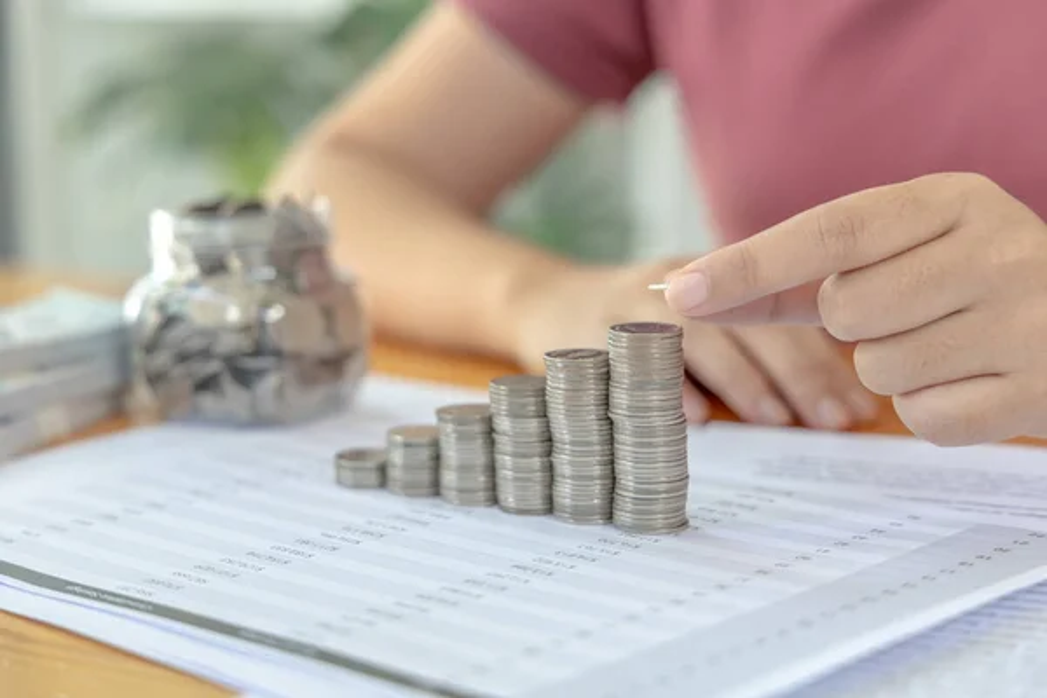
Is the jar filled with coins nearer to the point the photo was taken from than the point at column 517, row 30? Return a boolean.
true
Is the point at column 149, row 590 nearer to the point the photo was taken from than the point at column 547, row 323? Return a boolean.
true
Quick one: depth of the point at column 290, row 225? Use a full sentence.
Relative to the camera, the point at column 290, row 225 sits at a depth of 87.0 centimetres.
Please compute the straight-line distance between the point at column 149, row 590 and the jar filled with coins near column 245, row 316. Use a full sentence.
The 3D distance between the point at column 149, row 590 and the jar filled with coins near column 245, row 316 comes to 18.8 centimetres.
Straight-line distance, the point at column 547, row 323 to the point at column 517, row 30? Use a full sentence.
The real-world distance between the point at column 547, row 323 and the point at column 517, row 30 is approximately 21.2 centimetres.
